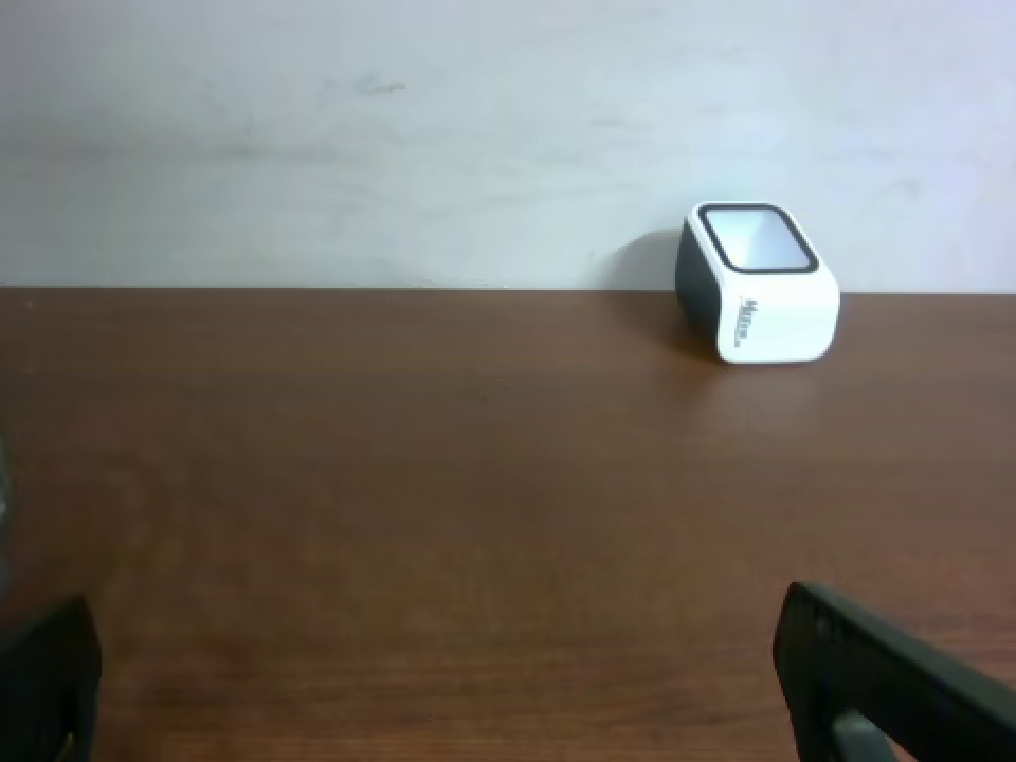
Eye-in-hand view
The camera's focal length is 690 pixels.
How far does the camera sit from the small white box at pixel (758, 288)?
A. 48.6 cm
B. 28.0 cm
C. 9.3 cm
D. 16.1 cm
A
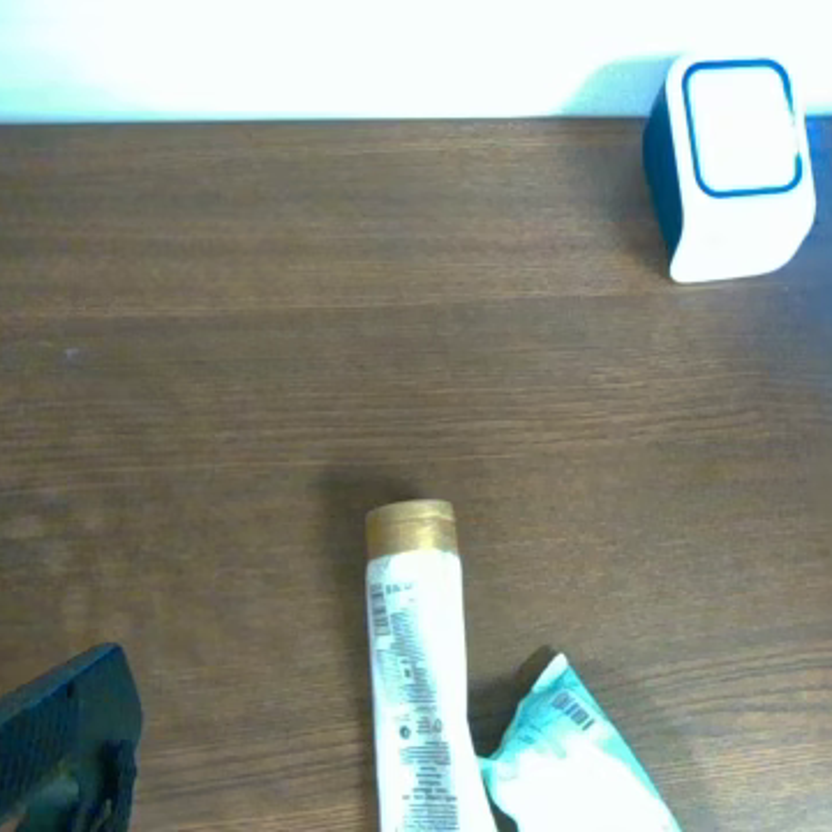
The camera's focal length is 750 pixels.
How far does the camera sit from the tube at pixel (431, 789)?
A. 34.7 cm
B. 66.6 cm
A
